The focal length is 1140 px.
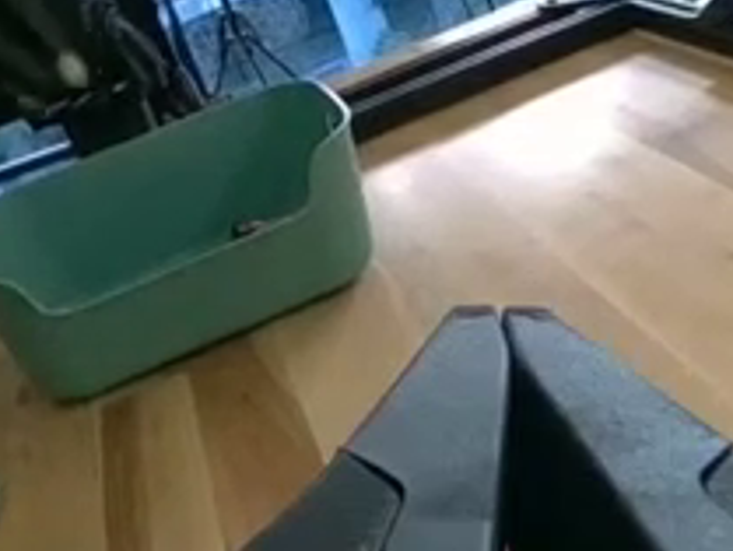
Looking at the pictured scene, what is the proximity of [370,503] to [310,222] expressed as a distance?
0.474m

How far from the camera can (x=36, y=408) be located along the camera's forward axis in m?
0.572

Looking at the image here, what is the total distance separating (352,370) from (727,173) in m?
0.206

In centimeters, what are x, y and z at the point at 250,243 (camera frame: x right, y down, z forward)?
(-5.4, -1.6, 53.7)

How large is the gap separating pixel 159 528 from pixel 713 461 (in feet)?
1.287

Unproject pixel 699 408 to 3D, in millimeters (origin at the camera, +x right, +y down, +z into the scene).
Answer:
(115, 45, 396)

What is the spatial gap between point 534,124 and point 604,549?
0.628 m

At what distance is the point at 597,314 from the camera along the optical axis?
1.545 ft

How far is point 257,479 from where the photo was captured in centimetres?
45.0

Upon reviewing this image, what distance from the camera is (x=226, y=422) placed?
0.497 meters

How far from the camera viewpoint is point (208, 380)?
53.7 centimetres

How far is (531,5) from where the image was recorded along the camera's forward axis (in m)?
0.847

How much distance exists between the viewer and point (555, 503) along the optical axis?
8.3cm

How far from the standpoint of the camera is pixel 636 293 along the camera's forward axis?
1.555ft

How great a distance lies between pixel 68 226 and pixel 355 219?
0.181m

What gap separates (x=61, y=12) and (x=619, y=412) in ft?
1.600

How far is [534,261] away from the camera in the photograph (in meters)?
0.529

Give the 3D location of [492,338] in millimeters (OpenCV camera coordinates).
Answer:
(11, 5, 97)
